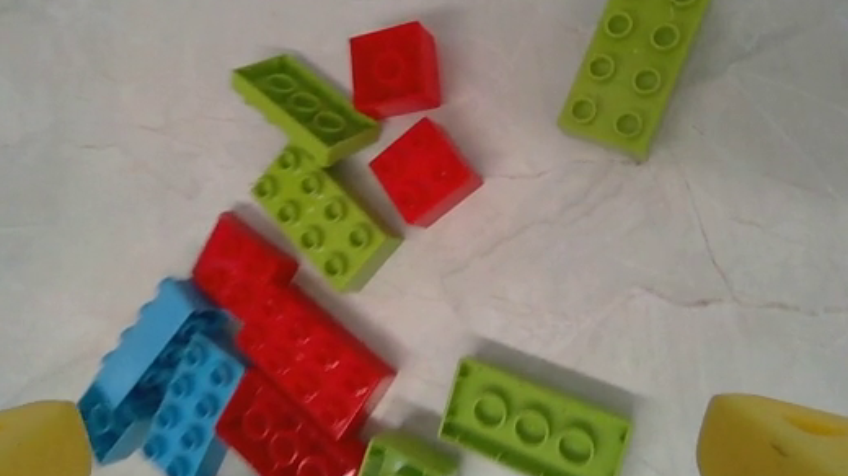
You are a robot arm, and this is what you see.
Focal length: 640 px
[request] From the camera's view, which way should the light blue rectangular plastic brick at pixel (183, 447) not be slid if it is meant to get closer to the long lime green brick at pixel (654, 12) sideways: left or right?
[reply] left
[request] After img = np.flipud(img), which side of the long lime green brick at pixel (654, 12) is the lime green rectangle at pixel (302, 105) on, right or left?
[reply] left
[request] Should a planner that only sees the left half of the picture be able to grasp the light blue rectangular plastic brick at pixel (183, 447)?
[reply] yes
